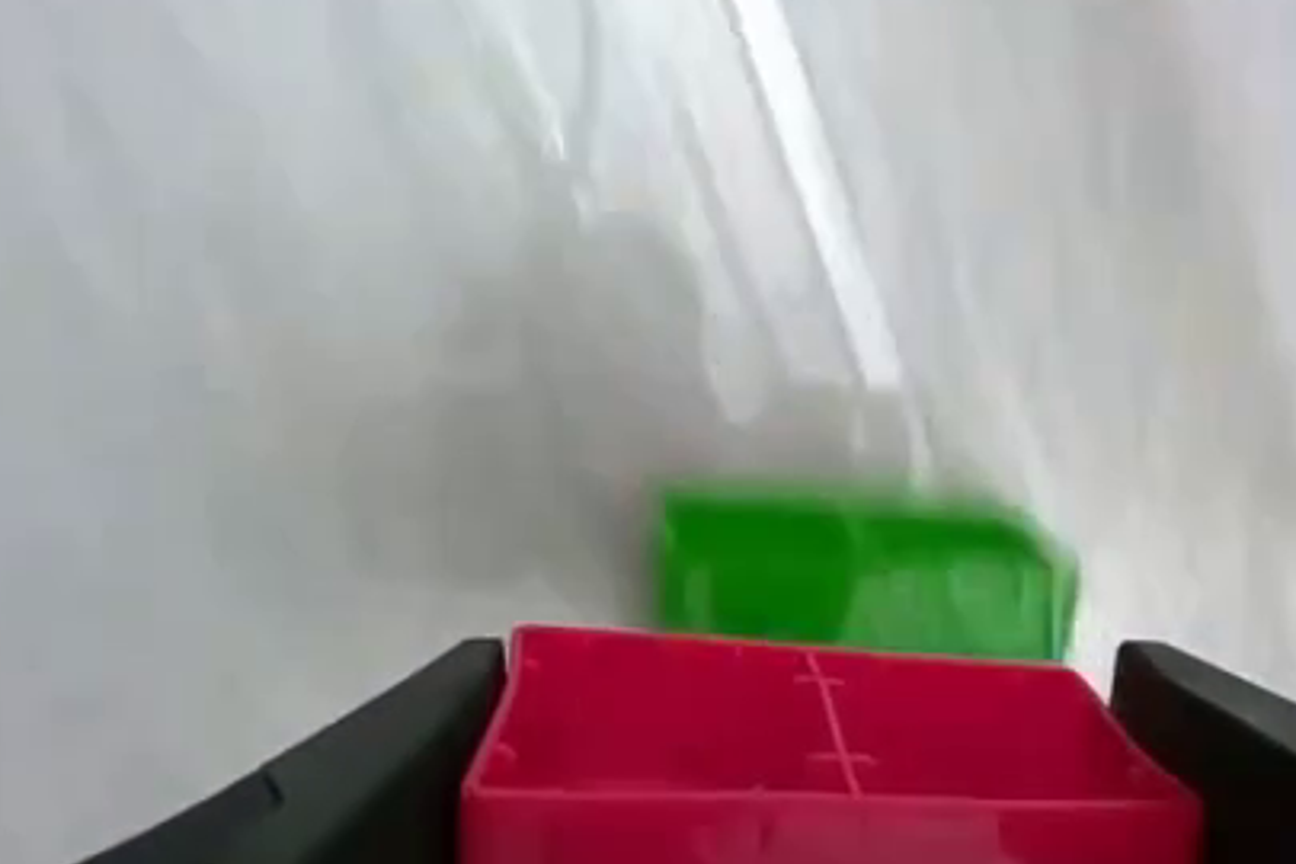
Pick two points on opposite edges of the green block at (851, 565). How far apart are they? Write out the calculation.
True span ≈ 7.6 cm
Endpoints: (654, 546), (1075, 588)
Span in the image = √((1075 − 654)² + (588 − 546)²) = 423 px
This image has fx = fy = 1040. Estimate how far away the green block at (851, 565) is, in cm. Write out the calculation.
Depth = focal length × true span ÷ span in the image = 1040 × 7.6 ÷ 423 = 18.7 cm
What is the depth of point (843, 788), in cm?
8.9
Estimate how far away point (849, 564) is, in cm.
17.2
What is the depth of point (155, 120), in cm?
16.4
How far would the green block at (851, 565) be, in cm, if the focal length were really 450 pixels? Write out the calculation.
Depth = focal length × true span ÷ span in the image = 450 × 7.6 ÷ 423 = 8.1 cm
